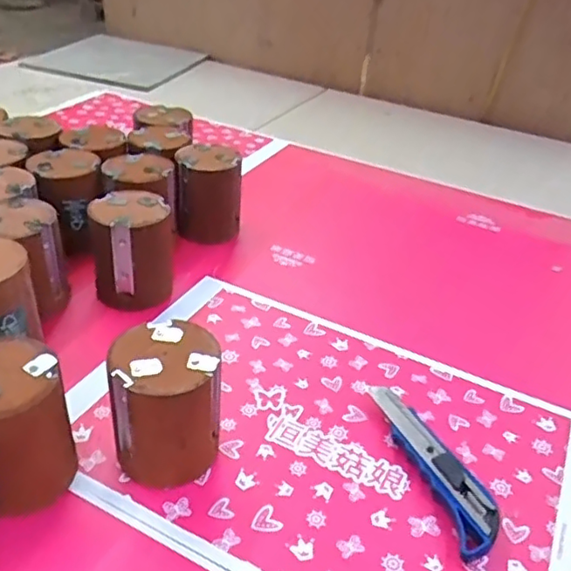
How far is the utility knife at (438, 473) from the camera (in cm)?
47.8
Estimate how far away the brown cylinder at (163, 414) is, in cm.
44.9
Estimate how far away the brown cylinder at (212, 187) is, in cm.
74.0
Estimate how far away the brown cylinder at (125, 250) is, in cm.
62.1
